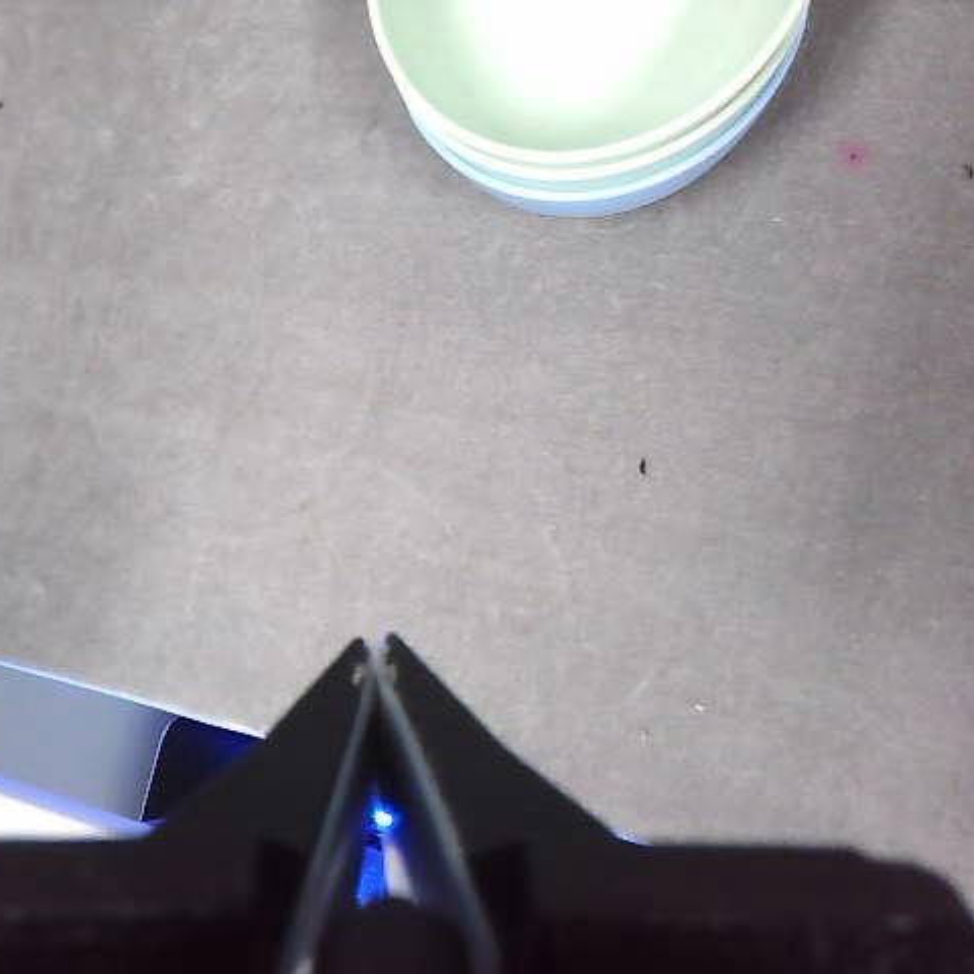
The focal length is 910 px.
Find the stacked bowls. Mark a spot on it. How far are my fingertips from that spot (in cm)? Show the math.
Where the fingertips would meet: at (376, 660), depth ≈ 13.4 cm
Stacked bowls: at (589, 92), depth ≈ 35.7 cm
Ahead = object depth - fingertip depth = 35.7 - 13.4 = 22.3 cm
Right of the fingertips ≈ 8.3 cm
Down from the fingertips ≈ -17.8 cm
Straight-line distance = √(ahead² + right² + down²) = √(22.3² + 8.3² + (-17.8)²) = 29.7 cm
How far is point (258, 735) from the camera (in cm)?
36.2
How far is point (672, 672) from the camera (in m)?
0.320
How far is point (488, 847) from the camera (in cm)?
7.4
